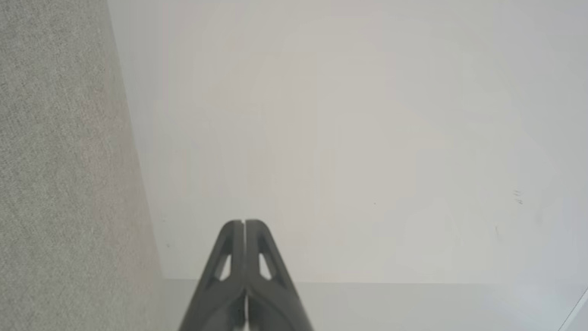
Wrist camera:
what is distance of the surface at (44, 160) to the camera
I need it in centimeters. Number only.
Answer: 21.5
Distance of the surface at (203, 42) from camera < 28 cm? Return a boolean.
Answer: False
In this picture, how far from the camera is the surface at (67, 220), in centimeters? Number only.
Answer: 23.9
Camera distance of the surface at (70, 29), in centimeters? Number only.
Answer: 26.2
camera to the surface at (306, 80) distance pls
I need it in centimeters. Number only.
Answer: 52.0
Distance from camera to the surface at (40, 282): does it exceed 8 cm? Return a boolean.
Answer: True
